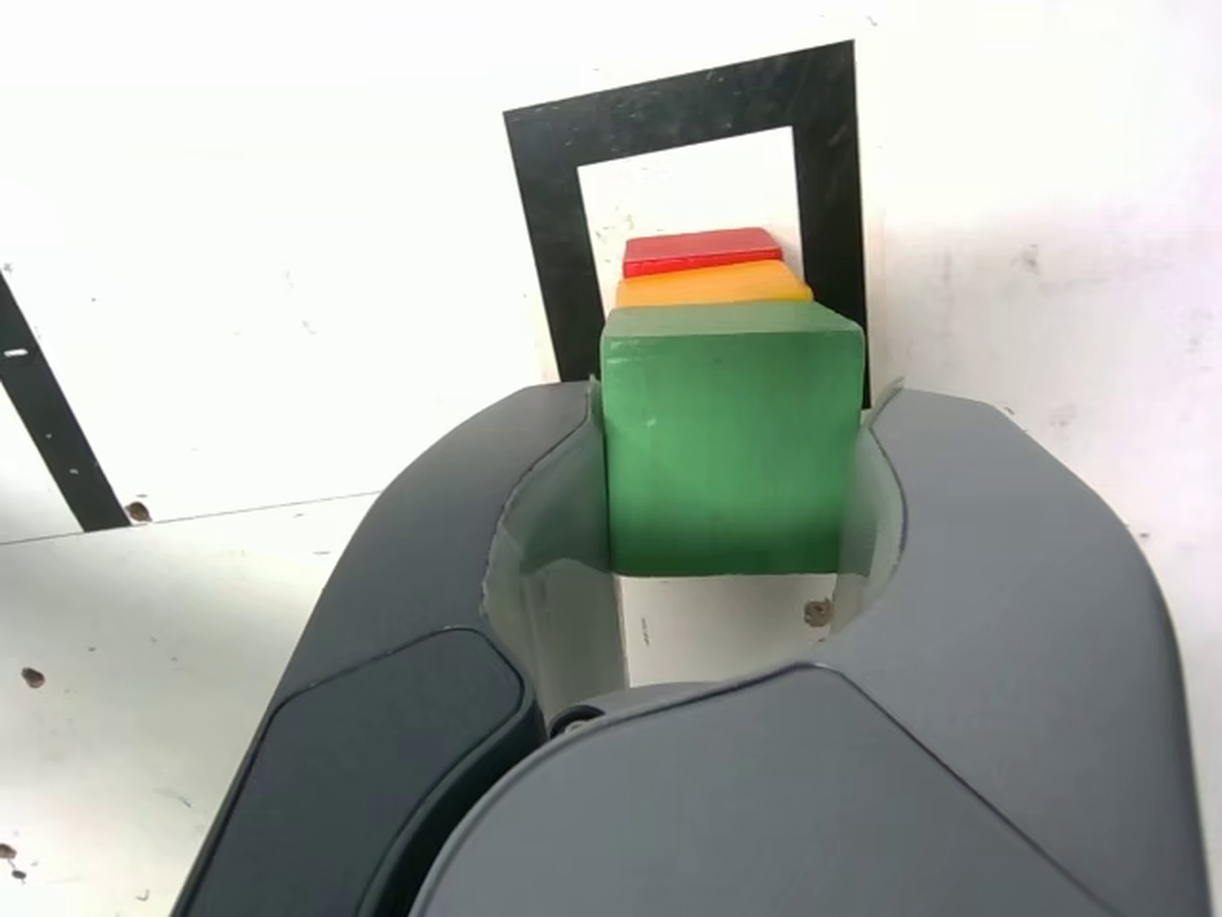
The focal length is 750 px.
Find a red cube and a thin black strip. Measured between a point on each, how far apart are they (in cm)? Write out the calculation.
Red cube: at (699, 249), depth ≈ 19.3 cm
Thin black strip: at (48, 411), depth ≈ 25.7 cm
Offset in the image plane ≈ 22.2 cm
Depth offset = 25.7 - 19.3 = 6.4 cm
Distance = √(offset in the image plane² + depth offset²) = √(22.2² + 6.4²) = 23.1 cm
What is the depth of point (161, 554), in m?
0.279
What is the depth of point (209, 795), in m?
0.330
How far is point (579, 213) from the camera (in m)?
0.220
